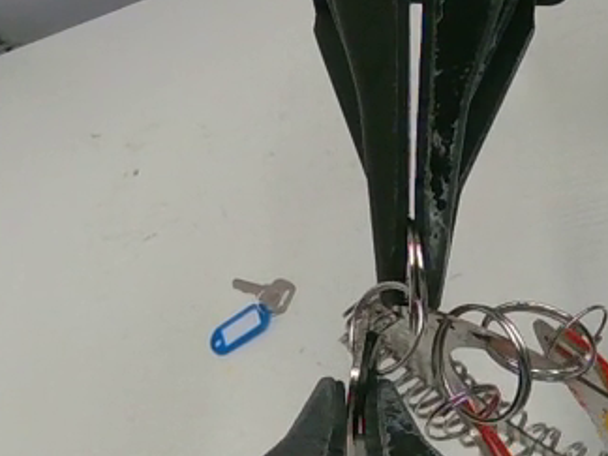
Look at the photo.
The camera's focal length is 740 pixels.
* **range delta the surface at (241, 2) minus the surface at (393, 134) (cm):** 56
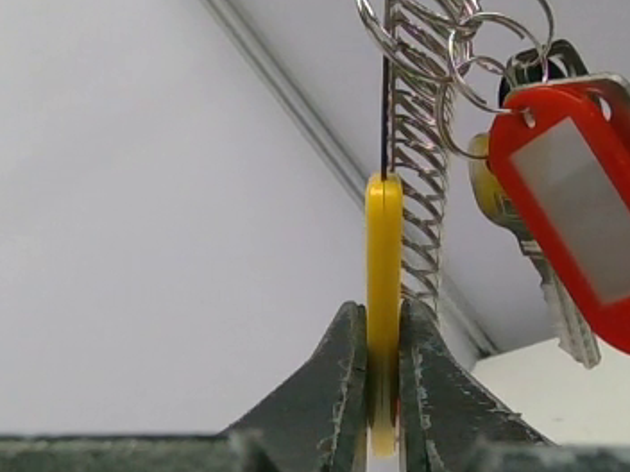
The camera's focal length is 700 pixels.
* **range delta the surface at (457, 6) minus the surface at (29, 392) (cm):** -52
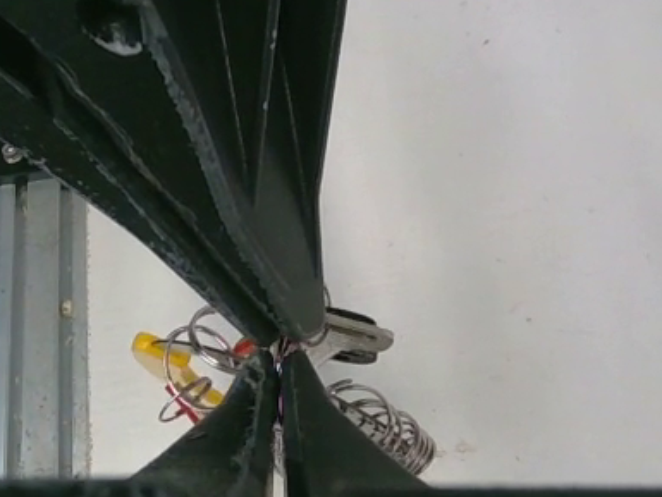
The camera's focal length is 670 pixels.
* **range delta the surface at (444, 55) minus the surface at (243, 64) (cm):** 34
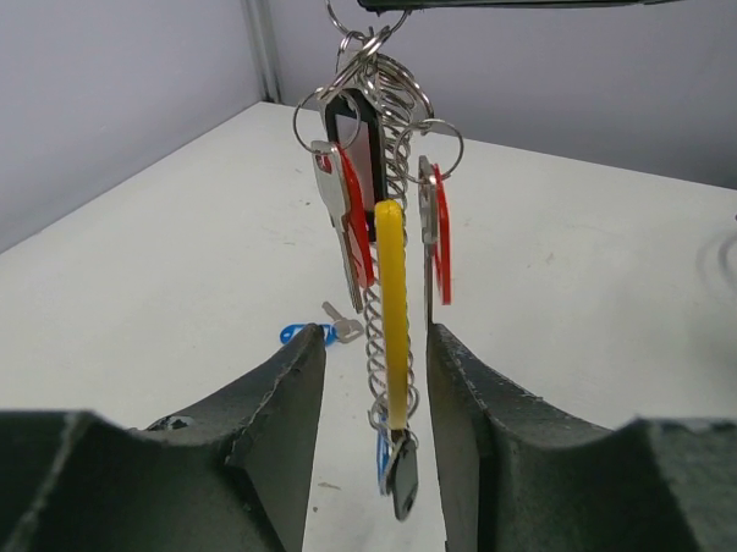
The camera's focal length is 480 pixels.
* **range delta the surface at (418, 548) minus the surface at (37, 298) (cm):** -19
